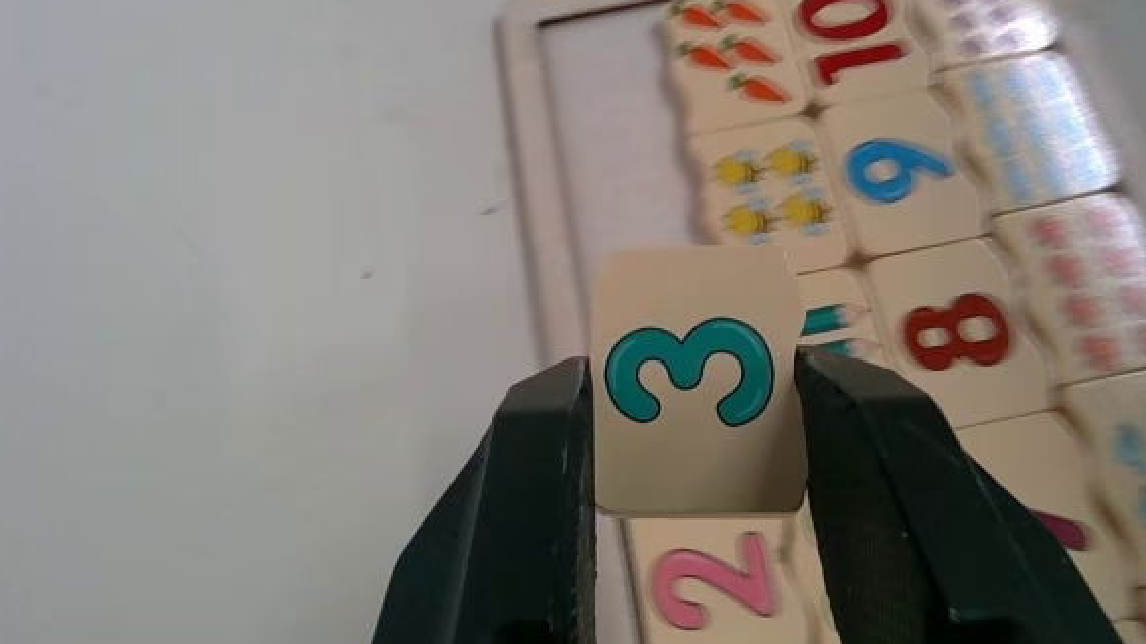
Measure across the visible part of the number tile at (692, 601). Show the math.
True size: about 2.8 cm
Edge pixels: (640, 611), (790, 585)
Size in pixels = sqrt((790 - 640)^2 + (611 - 585)^2) = 152 px
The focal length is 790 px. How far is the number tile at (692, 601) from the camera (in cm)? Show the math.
Depth = focal length * true size / size in pixels = 790 * 2.8 / 152 = 14.6 cm
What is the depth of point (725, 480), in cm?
9.6
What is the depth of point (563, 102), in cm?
18.7
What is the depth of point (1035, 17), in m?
0.18
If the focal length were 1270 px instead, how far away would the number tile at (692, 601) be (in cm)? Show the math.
Depth = focal length * true size / size in pixels = 1270 * 2.8 / 152 = 23.4 cm
